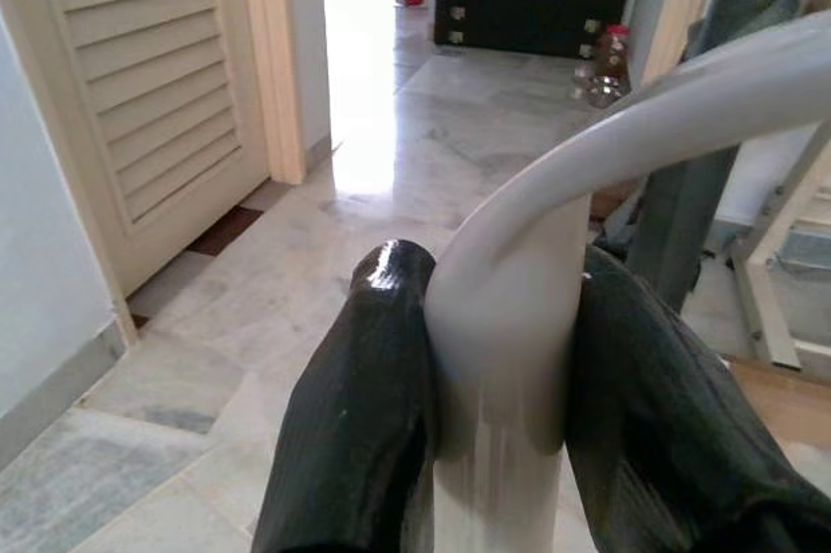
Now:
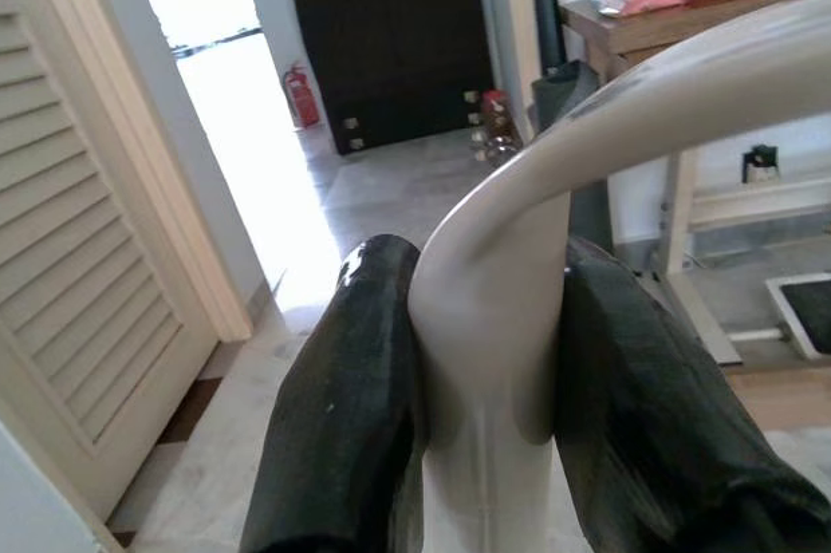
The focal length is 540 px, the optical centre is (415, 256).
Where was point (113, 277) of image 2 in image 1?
[192, 69]
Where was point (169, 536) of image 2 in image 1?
[179, 333]
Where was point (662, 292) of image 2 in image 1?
[733, 282]
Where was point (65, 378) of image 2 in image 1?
[122, 149]
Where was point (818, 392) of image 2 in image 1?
out of view
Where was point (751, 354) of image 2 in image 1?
[811, 366]
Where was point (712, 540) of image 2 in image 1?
on the gripper
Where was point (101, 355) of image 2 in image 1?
[160, 142]
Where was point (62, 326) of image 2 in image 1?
[133, 96]
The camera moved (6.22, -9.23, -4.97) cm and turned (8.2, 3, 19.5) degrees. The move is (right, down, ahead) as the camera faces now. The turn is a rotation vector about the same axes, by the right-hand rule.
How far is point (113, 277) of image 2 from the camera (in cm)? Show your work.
In image 1: (192, 69)
Lens distortion: small
Without the rotation = (192, 69) rotated by (-8.2, -3, -19.5) degrees = (128, 235)
Disparity in y = 235 - 277 = -42 px
Pixels from centre = 235 - 256 = -21 px
Depth = (focal length * move down - pixels from centre * move ahead) / disparity = (540 * (-9.23) - (-21) * (-4.97)) / (-42) = (-4984.2 - 104.37) / (-42) = -5088.57 / (-42) = 121.2 cm
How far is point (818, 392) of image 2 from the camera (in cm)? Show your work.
In image 1: out of view, so can't triangulate
Depth ≈ 89.7 cm
